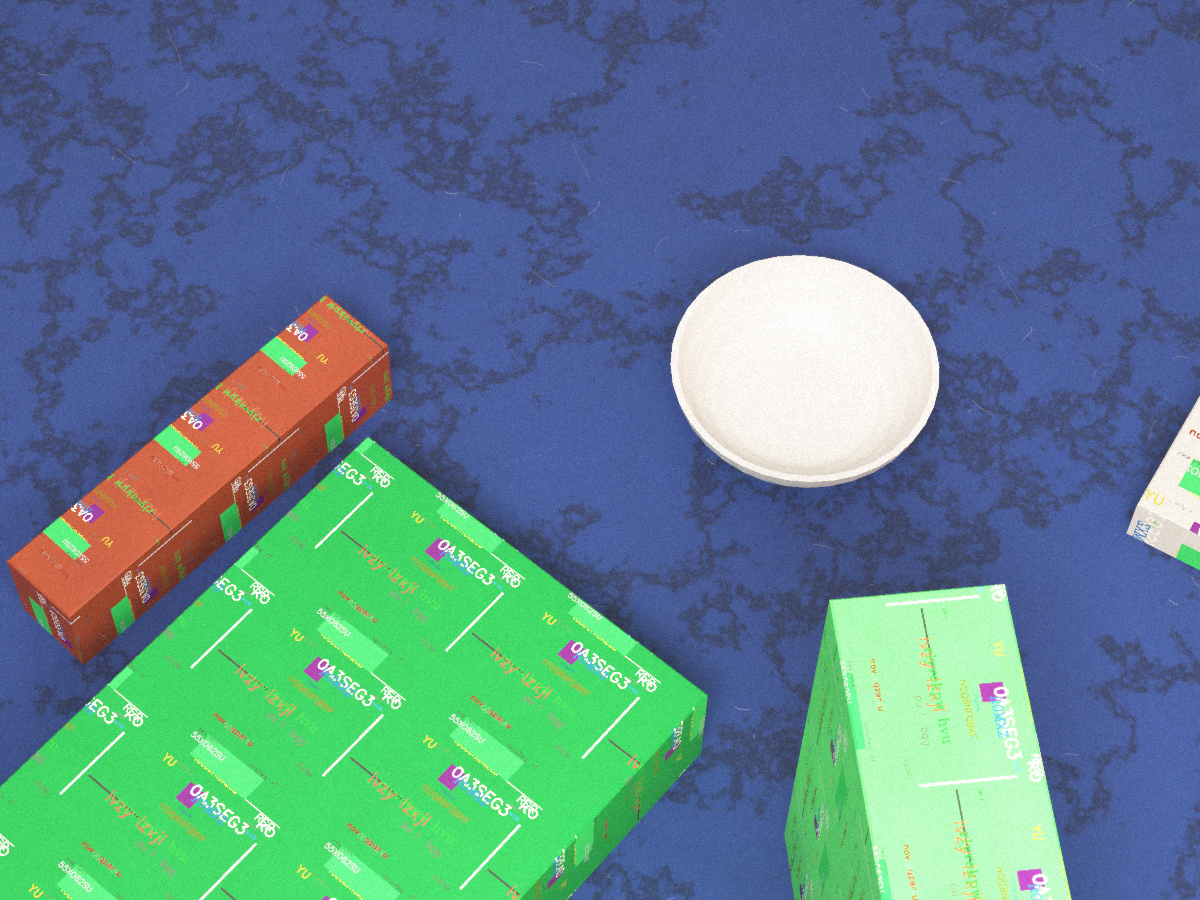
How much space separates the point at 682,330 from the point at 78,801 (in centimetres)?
33.5

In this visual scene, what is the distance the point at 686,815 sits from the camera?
110.8 centimetres

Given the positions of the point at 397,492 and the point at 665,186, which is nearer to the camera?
the point at 397,492

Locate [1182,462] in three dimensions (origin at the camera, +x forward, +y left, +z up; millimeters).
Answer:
(1167, -251, -5)

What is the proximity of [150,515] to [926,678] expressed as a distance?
368 mm

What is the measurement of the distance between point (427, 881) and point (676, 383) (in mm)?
260

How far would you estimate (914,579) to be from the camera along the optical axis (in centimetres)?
116.6

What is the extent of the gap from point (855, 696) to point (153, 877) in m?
0.294

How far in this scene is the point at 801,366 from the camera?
1216mm

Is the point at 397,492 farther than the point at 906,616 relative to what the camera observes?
Yes

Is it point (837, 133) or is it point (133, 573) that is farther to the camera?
point (837, 133)

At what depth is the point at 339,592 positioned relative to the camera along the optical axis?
1.094 m

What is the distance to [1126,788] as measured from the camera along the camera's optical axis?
111.8 cm

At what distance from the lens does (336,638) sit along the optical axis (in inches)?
42.65

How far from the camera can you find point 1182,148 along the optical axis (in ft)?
4.225

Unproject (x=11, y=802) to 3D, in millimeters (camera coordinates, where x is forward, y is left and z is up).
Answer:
(1045, 227, -136)

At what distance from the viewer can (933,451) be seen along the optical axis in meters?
1.199

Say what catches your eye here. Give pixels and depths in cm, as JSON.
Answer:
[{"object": "bowl", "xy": [804, 370], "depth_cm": 121.5}]
